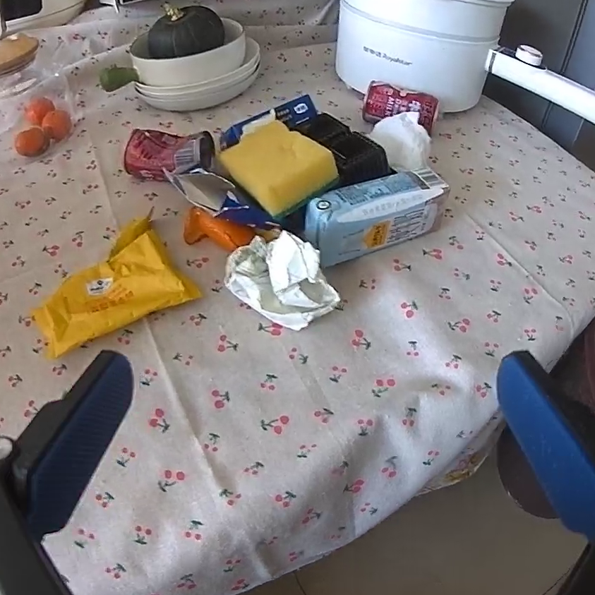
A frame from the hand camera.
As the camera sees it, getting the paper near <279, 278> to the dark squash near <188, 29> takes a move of 127 mm to the left, 275 mm up and 184 mm forward.
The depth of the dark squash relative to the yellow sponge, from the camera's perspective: farther.
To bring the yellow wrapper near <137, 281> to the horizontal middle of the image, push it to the right.
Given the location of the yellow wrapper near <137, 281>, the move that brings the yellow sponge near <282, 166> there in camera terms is 109 mm to the left, 86 mm down and 12 mm back.
